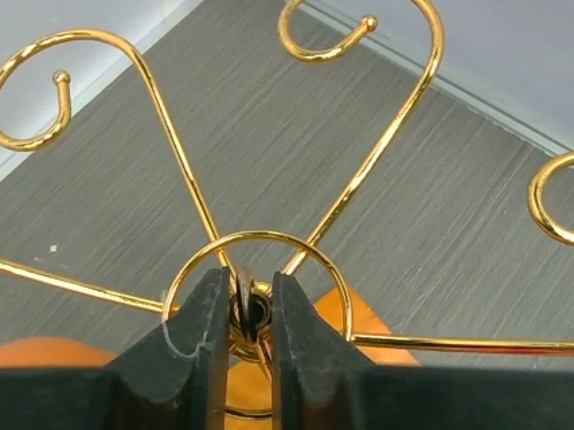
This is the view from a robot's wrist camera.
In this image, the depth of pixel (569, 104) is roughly 0.561 m.
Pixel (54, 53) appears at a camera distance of 0.546 m.
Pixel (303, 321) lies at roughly 0.104 m from the camera.
